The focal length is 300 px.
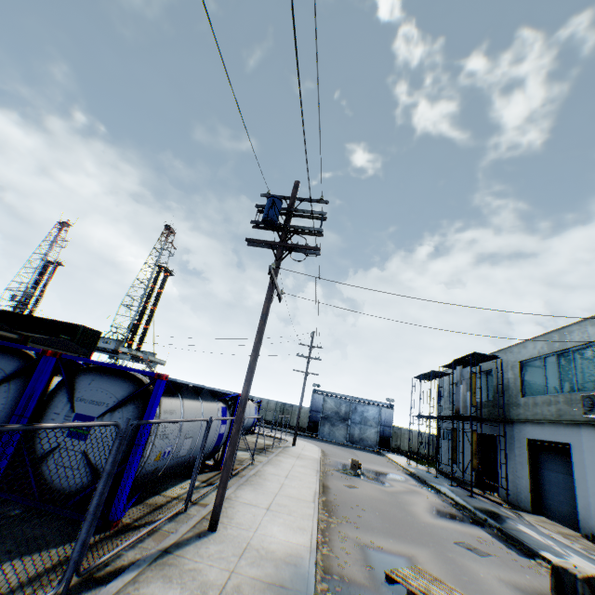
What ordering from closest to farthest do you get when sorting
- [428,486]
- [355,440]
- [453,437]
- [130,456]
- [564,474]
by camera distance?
[130,456], [564,474], [428,486], [453,437], [355,440]

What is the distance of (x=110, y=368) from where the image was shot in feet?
23.8

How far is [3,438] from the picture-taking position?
21.7 feet

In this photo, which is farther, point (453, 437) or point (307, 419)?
point (307, 419)

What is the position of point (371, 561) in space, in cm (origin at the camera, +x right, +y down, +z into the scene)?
(181, 645, 729)

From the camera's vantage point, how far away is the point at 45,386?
276 inches

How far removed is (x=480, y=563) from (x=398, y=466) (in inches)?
834

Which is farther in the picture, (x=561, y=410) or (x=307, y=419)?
(x=307, y=419)

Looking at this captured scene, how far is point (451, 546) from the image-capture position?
949cm

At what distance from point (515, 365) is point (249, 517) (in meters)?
20.6

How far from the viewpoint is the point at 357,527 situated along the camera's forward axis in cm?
934

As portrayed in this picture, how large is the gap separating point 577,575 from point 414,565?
3.64m

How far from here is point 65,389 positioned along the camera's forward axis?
706 cm

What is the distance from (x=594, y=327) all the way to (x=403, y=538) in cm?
1397

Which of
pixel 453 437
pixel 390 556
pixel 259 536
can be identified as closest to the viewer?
pixel 259 536

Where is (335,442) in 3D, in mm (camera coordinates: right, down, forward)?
(5086, 19529, 40188)

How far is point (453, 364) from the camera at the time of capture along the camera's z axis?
78.8ft

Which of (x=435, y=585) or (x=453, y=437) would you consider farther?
(x=453, y=437)

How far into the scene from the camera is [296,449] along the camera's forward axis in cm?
2298

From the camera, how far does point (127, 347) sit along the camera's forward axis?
57.5 m

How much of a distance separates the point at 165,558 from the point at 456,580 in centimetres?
685

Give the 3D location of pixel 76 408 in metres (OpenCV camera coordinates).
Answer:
(-5.00, 2.51, 6.73)

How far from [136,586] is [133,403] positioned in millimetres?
3347
